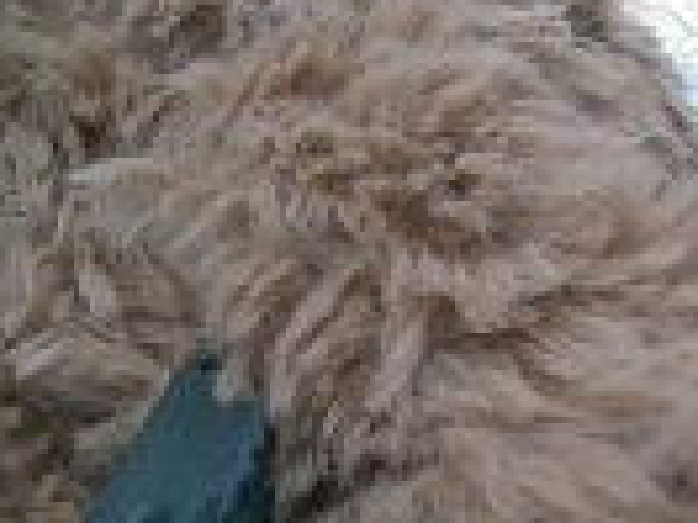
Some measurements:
How much distance separates the camera from the spot at (166, 488)?
=> ~3.0 in
How much distance separates the camera from the spot at (467, 356)?
=> ~3.3 in
How much distance separates the camera from the spot at (335, 2)?
=> ~4.6 in
How much distance separates the camera from the spot at (298, 203)?
=> ~3.7 in
How much distance separates the camera from the spot at (573, 404)?
=> ~3.2 in
